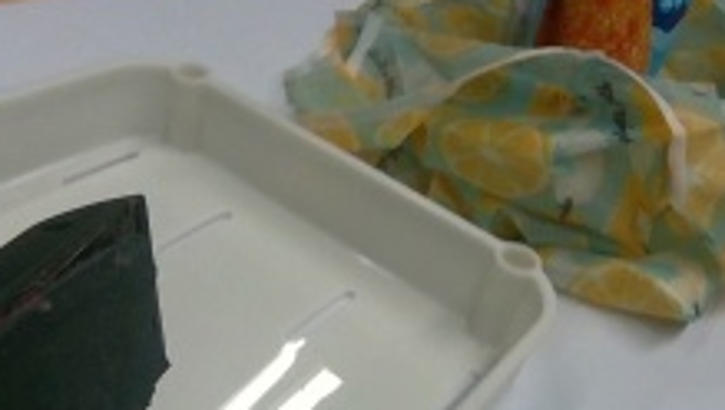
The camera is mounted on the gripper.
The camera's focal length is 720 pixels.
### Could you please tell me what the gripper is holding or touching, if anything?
Nothing that can be clearly seen

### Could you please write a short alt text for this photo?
A pale plastic container with a dark object at its left sits beside a crumpled, citrus-patterned bag or wrap on a white surface.

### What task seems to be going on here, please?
Unclear, perhaps moving items to or from a container

### distance from camera to pixel (x=54, y=375)?
2.8 inches

### How far from the camera would you say the point at (x=571, y=173) is?
10.5 inches

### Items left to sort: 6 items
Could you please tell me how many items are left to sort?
6 items

### Let me know the depth of the tray at (x=243, y=302).
10.3 inches

